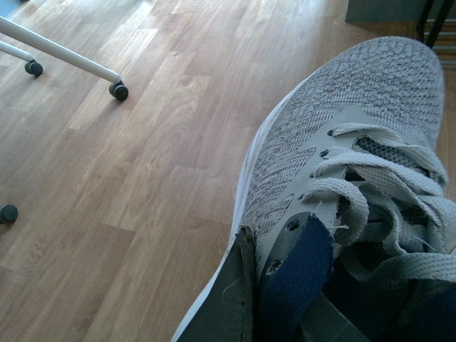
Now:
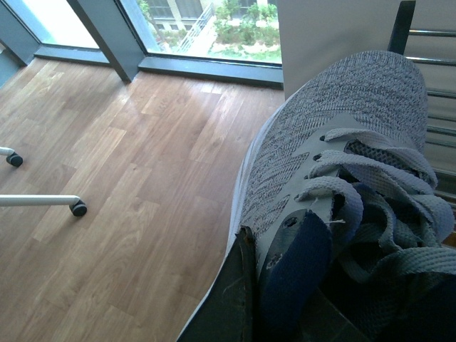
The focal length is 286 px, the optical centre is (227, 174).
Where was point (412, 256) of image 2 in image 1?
on the gripper
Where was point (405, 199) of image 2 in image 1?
on the gripper
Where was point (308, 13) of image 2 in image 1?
out of view
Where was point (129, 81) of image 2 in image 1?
hidden
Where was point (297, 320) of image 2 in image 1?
on the gripper
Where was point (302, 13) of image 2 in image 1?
out of view
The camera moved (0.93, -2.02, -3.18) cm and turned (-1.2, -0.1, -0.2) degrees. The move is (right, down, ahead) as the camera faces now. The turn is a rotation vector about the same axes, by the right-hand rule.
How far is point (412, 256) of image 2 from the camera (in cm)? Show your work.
Match in image 1: it moves with the camera, so can't triangulate
Depth by eye ~ 7.6 cm
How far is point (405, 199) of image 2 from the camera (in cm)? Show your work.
Match in image 1: it moves with the camera, so can't triangulate
Depth by eye ~ 9.3 cm
